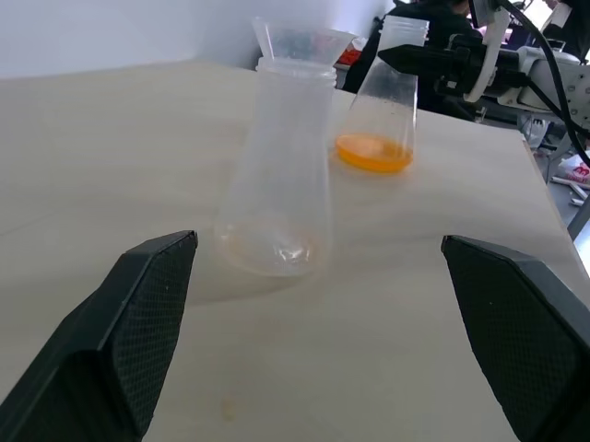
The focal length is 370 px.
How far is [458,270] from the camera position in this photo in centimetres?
9.4

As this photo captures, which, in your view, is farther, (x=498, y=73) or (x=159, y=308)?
(x=498, y=73)

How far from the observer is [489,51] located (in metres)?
0.294

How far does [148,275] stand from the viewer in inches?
2.73

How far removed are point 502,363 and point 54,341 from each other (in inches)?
3.25

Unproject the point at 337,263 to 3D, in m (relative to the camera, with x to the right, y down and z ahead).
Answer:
(0.029, 0.028, 0.248)

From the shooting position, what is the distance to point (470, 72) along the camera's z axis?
303 mm

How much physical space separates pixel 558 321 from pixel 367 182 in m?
0.325

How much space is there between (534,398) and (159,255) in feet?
0.251

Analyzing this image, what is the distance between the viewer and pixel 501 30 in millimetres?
284

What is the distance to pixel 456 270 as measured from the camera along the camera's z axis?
95mm

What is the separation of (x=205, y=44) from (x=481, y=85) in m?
0.696

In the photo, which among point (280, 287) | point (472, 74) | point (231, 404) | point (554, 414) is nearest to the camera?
point (554, 414)

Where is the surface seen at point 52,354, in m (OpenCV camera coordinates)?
(-0.037, 0.020, 0.055)

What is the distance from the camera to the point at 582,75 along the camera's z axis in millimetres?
292

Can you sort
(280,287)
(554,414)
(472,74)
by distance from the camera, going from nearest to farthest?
1. (554,414)
2. (280,287)
3. (472,74)

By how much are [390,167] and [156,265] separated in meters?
0.357

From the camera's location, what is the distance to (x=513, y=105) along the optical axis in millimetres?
327

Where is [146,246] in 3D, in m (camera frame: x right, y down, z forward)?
(-0.034, 0.005, 0.082)

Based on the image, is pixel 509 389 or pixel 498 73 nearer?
pixel 509 389

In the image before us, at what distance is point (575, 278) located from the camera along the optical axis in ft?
0.958

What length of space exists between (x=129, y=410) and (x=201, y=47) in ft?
2.910

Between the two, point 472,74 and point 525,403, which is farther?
point 472,74
